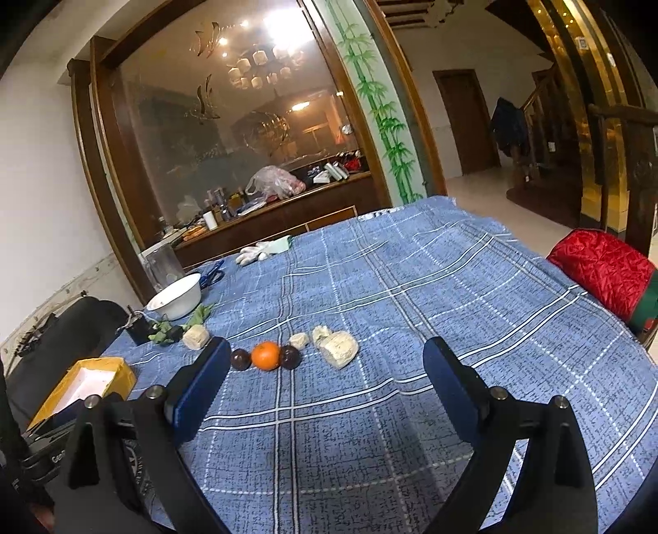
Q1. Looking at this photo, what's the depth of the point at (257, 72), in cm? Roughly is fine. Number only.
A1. 86

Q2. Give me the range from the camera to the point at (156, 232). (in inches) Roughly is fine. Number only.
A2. 47

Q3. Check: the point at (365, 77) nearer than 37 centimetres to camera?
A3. No.

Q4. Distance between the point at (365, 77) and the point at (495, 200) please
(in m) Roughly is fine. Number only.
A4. 2.35

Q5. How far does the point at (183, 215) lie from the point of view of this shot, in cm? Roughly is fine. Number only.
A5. 122

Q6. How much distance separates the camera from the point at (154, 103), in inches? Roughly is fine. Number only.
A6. 36

